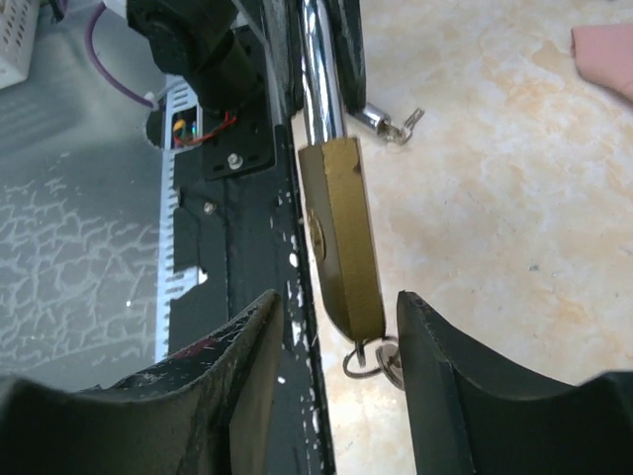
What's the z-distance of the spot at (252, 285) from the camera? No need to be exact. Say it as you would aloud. three hundred fifty-six millimetres
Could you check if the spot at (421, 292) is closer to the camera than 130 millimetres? nope
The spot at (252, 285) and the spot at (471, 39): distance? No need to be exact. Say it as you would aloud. three hundred six millimetres
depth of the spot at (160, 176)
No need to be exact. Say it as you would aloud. four hundred thirty-six millimetres
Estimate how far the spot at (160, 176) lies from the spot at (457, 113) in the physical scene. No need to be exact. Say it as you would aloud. two hundred eighty-nine millimetres
